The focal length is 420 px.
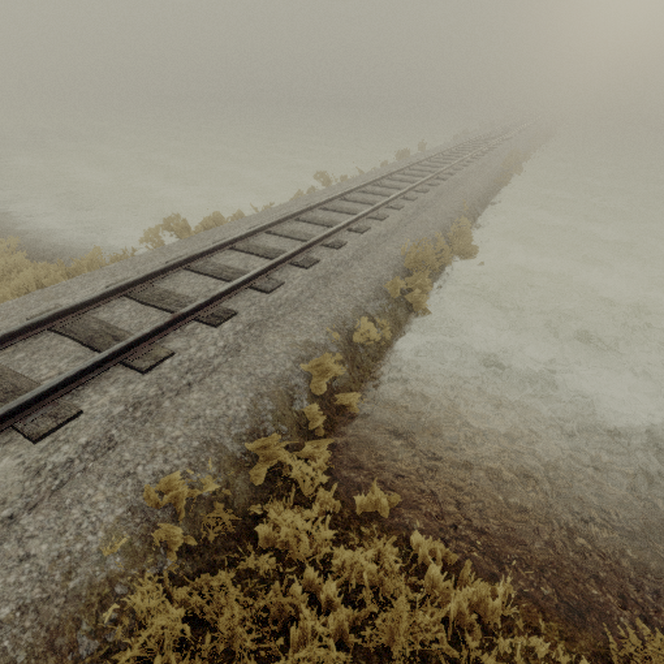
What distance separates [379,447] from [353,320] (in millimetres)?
2512

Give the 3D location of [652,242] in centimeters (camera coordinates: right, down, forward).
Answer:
(1145, -320, 1576)

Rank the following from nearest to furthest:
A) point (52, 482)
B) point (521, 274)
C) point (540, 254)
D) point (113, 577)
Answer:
point (113, 577) → point (52, 482) → point (521, 274) → point (540, 254)

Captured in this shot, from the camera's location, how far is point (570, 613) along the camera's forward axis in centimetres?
387

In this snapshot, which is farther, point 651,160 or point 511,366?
point 651,160

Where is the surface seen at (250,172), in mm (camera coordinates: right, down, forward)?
(-4600, -8925, 23035)

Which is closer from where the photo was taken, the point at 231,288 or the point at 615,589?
the point at 615,589

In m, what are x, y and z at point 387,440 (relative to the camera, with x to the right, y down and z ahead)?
(0.71, 1.43, 5.56)

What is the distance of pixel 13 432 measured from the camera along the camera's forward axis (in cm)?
417

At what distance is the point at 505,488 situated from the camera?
506cm

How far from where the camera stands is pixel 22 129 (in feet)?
103

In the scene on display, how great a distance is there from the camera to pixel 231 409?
16.4 feet

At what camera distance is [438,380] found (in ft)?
22.6

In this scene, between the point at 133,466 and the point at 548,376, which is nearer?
the point at 133,466

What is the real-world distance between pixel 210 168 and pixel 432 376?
68.1 ft

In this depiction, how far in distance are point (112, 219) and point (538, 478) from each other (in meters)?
13.8

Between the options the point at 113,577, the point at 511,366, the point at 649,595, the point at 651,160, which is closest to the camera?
the point at 113,577

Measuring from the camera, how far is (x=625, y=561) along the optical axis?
4.39 m

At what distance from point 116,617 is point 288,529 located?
1.50 metres

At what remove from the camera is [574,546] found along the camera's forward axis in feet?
14.7

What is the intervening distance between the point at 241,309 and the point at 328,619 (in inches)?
187

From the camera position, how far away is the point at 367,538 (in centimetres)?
429
